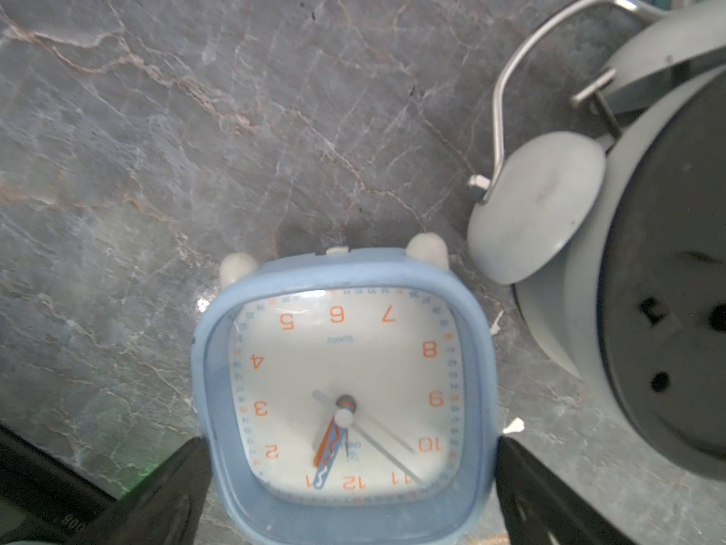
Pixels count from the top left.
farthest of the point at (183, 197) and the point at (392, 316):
point at (183, 197)
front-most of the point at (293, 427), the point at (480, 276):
point at (293, 427)
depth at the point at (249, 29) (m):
0.114
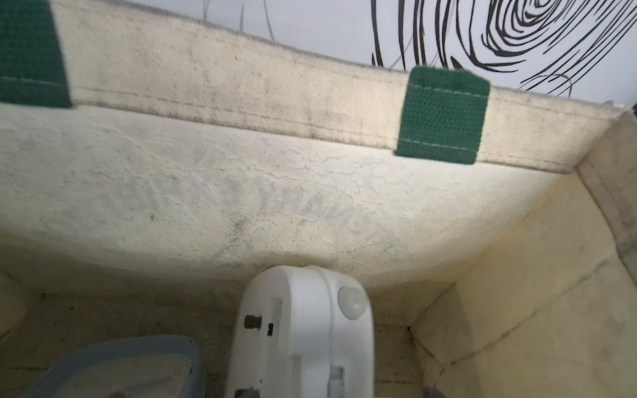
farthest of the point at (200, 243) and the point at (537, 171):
point at (200, 243)
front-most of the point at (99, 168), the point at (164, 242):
point at (99, 168)
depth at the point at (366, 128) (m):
0.129
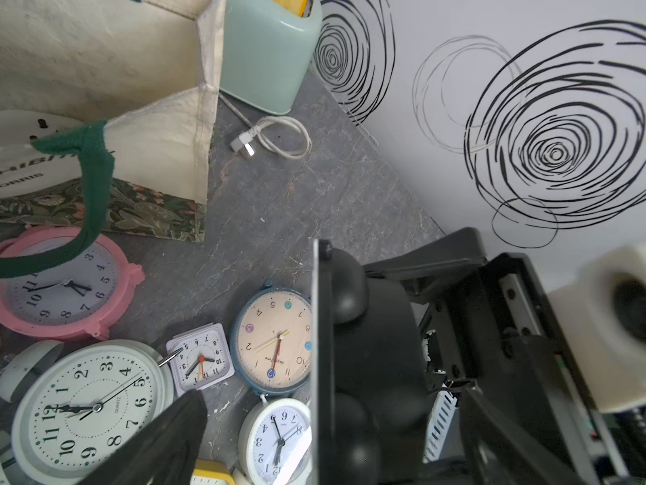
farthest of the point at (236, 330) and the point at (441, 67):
point at (441, 67)
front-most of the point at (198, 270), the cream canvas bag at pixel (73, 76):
cream canvas bag at pixel (73, 76)
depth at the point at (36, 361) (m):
0.235
